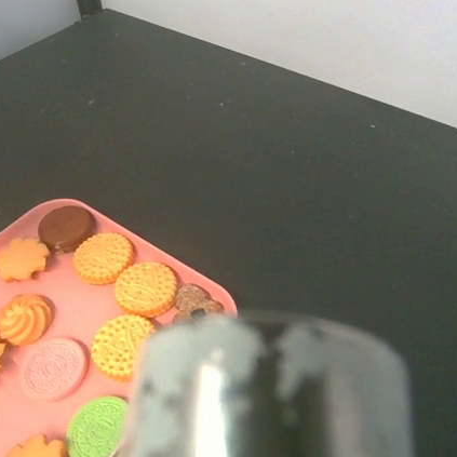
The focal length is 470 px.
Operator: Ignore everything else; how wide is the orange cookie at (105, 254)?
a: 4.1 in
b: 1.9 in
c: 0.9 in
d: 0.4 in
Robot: b: 1.9 in
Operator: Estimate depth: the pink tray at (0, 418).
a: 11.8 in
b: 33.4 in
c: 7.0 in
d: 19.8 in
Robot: a: 11.8 in
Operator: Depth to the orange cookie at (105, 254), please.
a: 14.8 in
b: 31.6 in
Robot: a: 14.8 in
